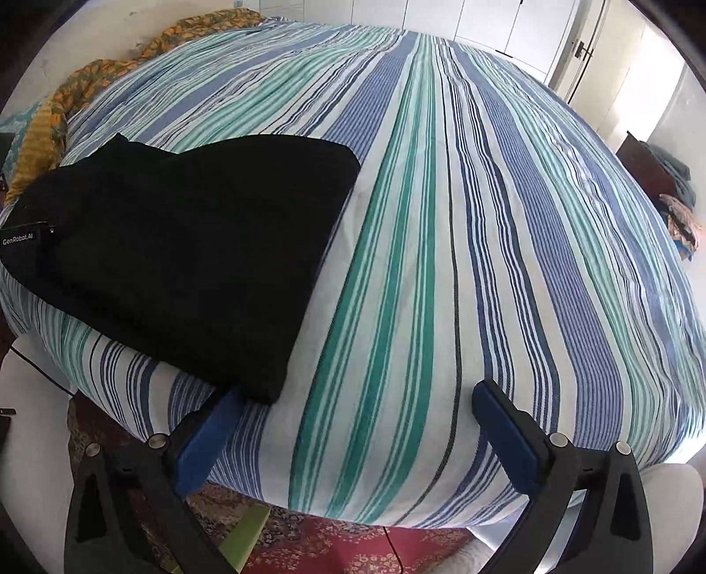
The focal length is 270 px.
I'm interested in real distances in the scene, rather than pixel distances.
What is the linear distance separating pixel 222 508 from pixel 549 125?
114.9 cm

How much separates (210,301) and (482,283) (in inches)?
6.75

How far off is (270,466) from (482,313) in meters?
0.151

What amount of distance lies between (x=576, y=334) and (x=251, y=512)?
66.1 centimetres

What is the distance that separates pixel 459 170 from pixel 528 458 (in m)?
0.269

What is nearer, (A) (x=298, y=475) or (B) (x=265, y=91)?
(A) (x=298, y=475)

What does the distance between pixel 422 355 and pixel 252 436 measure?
0.099 metres

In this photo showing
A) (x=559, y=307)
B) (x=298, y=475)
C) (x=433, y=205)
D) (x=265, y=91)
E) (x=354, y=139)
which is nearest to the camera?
(x=298, y=475)

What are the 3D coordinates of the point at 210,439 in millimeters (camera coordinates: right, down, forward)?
(-53, 50, 80)

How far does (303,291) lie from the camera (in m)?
0.148

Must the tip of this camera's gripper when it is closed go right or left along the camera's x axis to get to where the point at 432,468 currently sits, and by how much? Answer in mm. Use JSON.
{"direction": "right", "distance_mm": 37}

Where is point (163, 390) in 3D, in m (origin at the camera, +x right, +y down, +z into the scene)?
(-0.107, 0.048, 0.118)

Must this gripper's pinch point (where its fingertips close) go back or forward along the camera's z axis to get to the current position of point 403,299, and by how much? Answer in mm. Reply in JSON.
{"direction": "forward", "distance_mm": 32}

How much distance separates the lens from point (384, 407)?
0.128 metres

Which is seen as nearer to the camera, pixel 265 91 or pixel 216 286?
pixel 216 286

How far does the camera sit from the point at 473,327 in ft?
0.507

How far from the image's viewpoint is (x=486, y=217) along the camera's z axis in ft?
0.703

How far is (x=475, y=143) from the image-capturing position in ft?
0.934

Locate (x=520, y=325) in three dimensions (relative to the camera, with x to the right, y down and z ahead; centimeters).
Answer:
(11.0, 1.5, 15.9)

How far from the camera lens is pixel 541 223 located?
222mm

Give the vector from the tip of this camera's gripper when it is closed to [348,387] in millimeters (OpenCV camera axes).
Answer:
(-5, 5, 3)

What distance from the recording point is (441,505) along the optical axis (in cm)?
11.6

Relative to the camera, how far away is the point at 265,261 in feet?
0.501

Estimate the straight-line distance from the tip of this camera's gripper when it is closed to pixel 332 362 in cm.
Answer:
1.7

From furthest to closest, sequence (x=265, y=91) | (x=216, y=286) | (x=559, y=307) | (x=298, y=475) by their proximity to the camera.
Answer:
(x=265, y=91) → (x=559, y=307) → (x=216, y=286) → (x=298, y=475)

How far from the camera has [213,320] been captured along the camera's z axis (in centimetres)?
12.9

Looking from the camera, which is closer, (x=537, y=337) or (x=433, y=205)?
(x=537, y=337)
